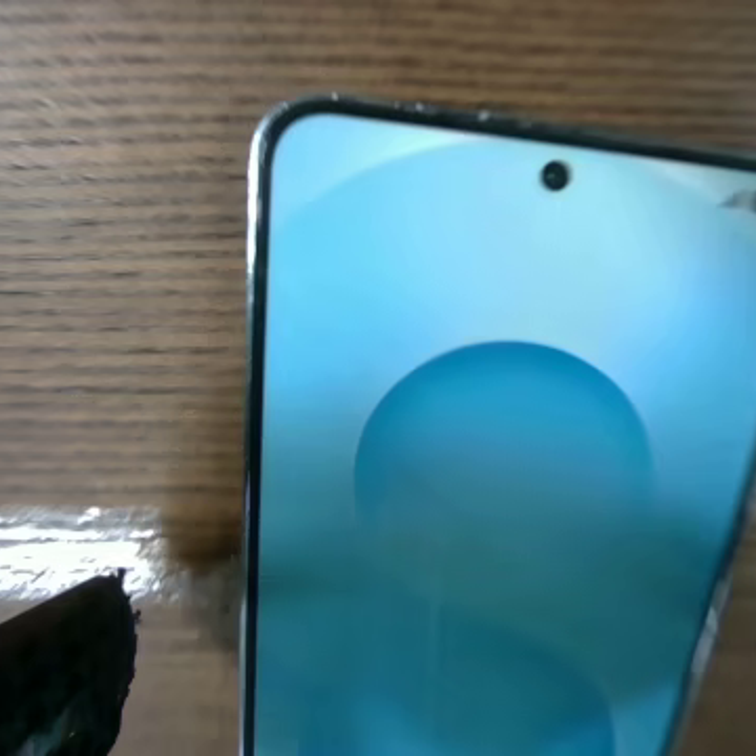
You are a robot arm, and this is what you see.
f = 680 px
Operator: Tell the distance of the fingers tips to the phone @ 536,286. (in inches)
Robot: The fingertips are 1.9 in from the phone @ 536,286.
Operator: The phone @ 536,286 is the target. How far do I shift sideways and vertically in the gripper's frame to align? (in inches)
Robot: To center the phone @ 536,286 on the tool axis, the gripper moves 0.4 in right and 1.8 in up.
